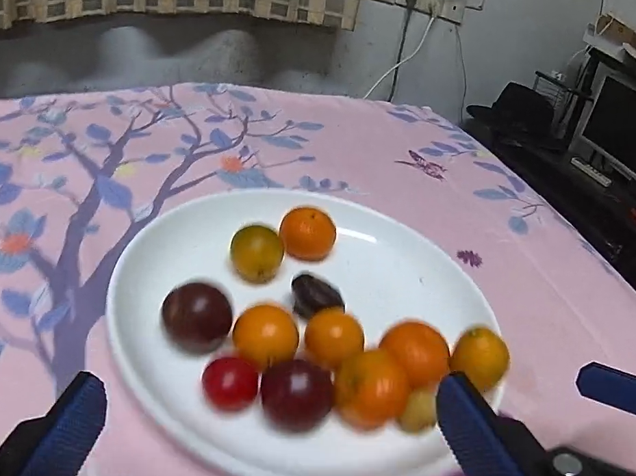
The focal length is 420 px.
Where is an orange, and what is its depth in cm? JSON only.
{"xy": [308, 233], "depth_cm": 31.7}
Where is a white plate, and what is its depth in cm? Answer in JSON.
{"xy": [387, 273], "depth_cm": 33.3}
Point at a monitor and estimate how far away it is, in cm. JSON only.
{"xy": [612, 128], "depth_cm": 105.7}
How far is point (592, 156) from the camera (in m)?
1.19
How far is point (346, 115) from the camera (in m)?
0.61
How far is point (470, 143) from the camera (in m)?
0.60
